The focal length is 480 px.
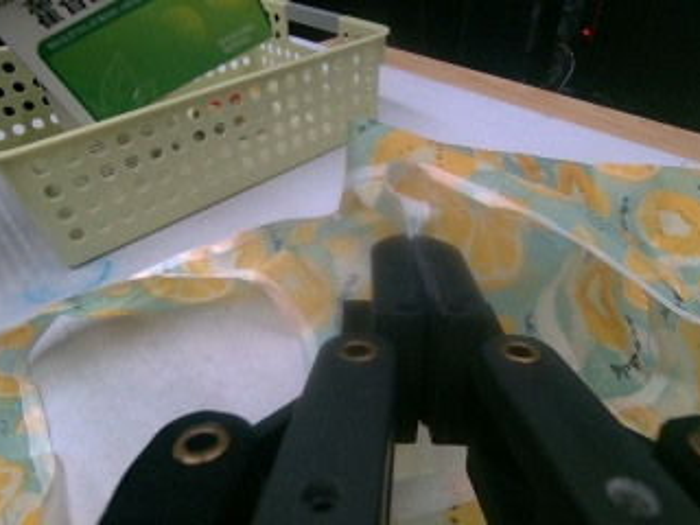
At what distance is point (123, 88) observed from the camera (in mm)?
308

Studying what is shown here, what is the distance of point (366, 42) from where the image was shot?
1.164 feet

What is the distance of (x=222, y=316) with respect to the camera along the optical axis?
259 millimetres

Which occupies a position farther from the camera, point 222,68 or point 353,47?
point 222,68

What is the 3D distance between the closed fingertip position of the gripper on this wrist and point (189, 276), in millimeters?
177

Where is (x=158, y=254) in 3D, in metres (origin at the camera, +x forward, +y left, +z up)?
(0.307, 0.121, 0.005)

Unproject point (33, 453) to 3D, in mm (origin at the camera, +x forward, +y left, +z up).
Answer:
(208, 135, -82)

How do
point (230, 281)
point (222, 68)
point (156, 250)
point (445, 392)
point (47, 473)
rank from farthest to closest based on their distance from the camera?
point (222, 68)
point (156, 250)
point (230, 281)
point (47, 473)
point (445, 392)

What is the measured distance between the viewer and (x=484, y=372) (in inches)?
2.74

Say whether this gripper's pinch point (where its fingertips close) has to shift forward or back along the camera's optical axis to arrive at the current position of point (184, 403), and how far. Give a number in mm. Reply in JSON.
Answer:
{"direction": "forward", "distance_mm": 109}

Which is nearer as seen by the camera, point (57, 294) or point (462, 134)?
point (57, 294)

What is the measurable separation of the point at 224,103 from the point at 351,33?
0.155 meters

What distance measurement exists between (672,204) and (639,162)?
0.083m

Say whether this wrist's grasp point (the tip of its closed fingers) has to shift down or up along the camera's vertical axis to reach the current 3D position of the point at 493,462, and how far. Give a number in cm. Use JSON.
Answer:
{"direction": "down", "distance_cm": 2.3}

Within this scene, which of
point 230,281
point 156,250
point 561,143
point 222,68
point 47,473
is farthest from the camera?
point 222,68

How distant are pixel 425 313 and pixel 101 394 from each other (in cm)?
20.2

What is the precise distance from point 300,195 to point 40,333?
0.178 m

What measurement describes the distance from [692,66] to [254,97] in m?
1.613

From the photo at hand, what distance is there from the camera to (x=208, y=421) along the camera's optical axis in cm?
6.2

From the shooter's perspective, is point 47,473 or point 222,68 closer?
point 47,473

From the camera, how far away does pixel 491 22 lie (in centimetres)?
136.0

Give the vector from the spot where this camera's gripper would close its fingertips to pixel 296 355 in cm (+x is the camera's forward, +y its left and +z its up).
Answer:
(12.4, 4.0, -3.9)

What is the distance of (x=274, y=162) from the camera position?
1.176 feet

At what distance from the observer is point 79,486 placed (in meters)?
0.197

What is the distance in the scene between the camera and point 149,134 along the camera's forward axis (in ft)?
0.943

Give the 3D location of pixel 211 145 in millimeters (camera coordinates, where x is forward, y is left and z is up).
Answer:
(316, 90, 77)

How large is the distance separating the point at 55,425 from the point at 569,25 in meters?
1.934
